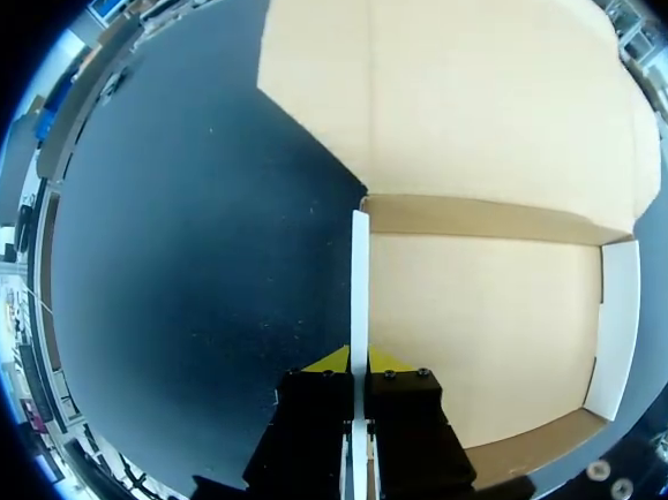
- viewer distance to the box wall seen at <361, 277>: 9.2 cm
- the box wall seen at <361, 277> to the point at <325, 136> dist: 9.3 cm
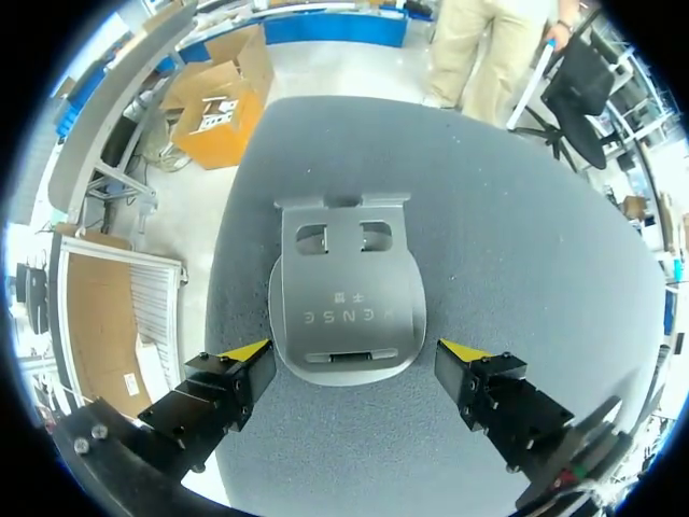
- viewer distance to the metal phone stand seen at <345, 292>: 10.1 cm
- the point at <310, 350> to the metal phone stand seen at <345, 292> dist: 3.1 cm
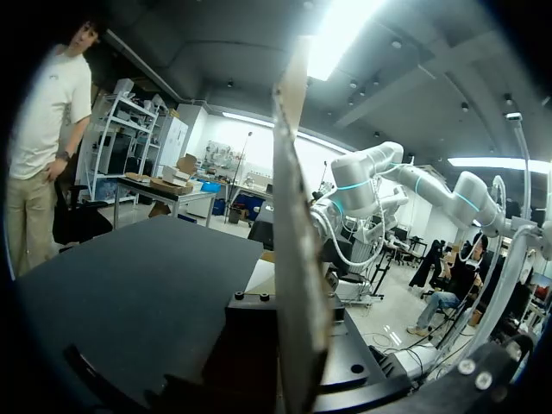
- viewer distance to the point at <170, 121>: 269.9 cm
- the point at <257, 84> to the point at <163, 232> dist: 417.3 cm
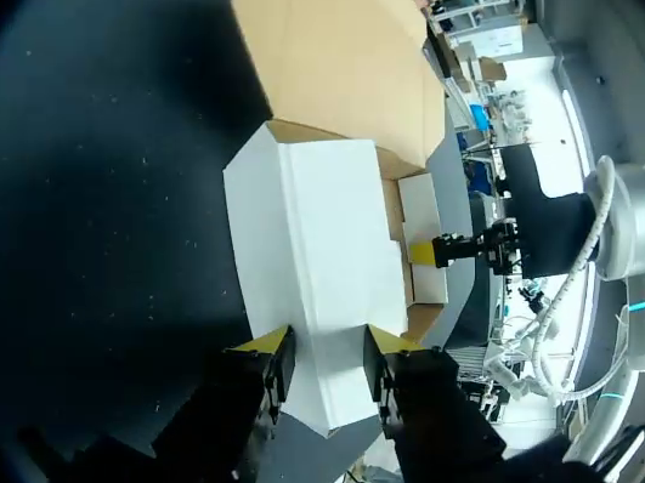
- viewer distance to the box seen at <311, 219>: 9.9 cm
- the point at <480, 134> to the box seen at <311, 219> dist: 443.7 cm
